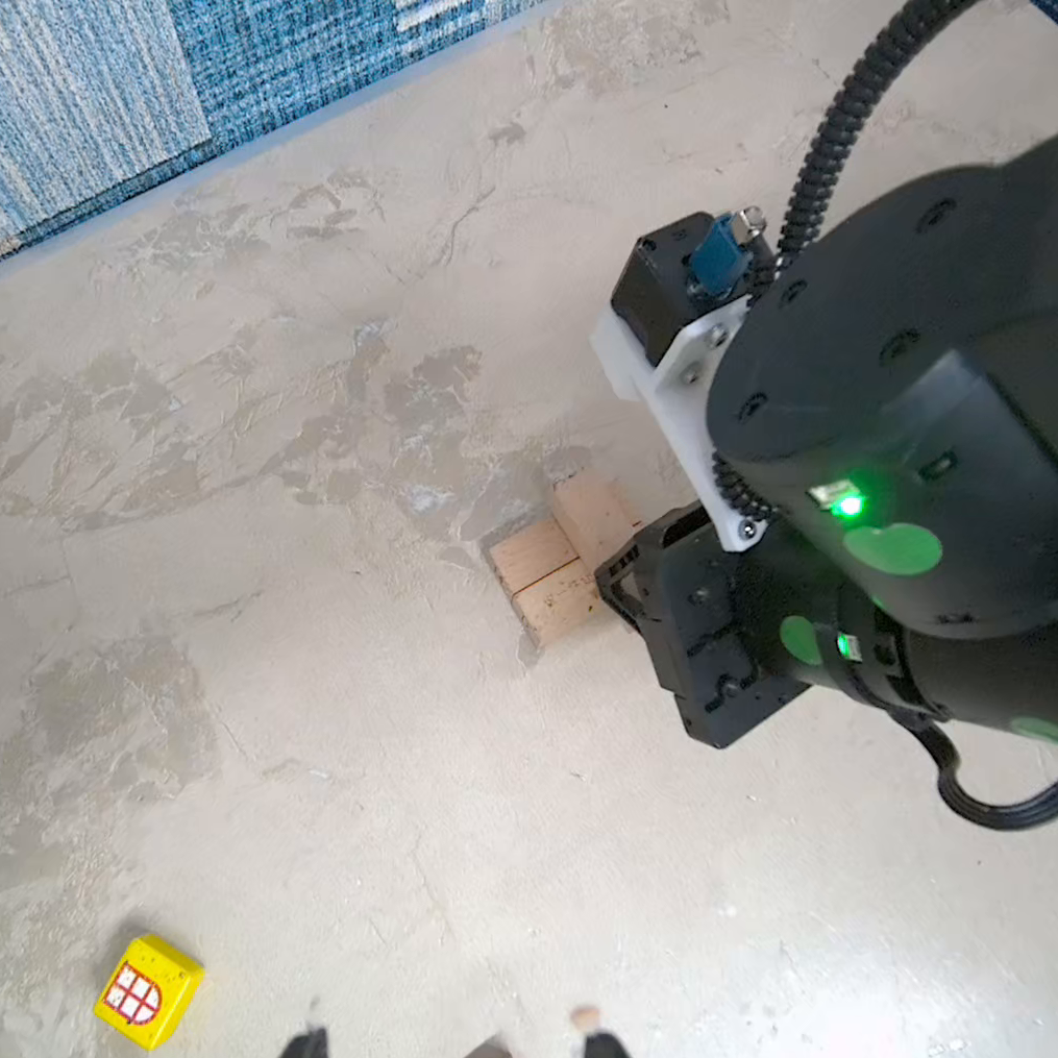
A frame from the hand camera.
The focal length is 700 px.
**Question:** Not the pixel distance, the real one: how far is the yellow cube seen at [144, 1001] from the plain pale plank seen at [533, 554]?
**Answer:** The distance is about 0.242 m.

**Question:** Width of the yellow cube seen at [144, 1001] please.
**Answer:** I'd estimate 0.031 m.

**Question:** The yellow cube seen at [144, 1001] vs the plain pale plank seen at [533, 554], which is nearer the lens?
**Answer:** The yellow cube is closer.

